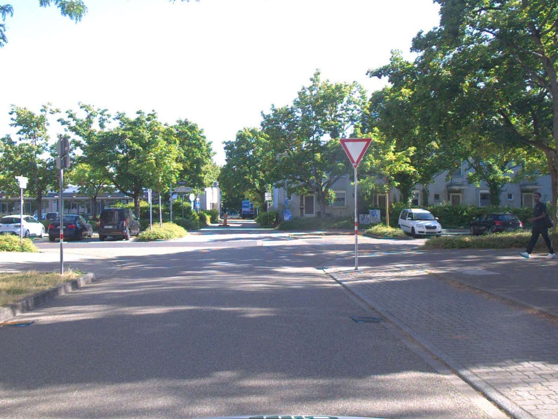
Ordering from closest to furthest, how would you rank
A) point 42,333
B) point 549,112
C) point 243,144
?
point 42,333 → point 549,112 → point 243,144

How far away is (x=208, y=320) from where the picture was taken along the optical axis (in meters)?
7.99

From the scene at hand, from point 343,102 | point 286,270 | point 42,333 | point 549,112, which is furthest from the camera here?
point 343,102

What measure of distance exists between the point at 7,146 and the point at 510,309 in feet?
129

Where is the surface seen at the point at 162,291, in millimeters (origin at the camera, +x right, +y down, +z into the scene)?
(-2278, 1527, 10941)

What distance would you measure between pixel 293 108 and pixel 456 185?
63.4 feet

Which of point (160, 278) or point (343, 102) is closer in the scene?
point (160, 278)

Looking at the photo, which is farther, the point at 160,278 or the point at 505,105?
the point at 505,105

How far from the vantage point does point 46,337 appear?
23.1 ft

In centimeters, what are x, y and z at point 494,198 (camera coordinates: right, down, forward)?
(1676, -80, 4436)

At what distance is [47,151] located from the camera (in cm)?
4236

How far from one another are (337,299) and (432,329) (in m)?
2.77

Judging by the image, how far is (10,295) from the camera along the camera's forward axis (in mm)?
9528

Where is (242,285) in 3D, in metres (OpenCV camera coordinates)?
(-0.76, 1.51, 11.76)

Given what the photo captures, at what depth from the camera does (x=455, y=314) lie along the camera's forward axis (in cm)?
818

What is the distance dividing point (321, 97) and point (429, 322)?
33.5m

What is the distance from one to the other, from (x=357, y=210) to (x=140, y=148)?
16.9 meters

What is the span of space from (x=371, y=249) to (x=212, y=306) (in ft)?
44.1

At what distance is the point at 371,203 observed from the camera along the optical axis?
5241 cm

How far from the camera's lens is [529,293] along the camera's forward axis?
920 cm

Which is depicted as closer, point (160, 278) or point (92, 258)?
point (160, 278)

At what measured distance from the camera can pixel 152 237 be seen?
31468 mm

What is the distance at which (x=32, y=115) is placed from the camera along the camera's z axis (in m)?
39.7
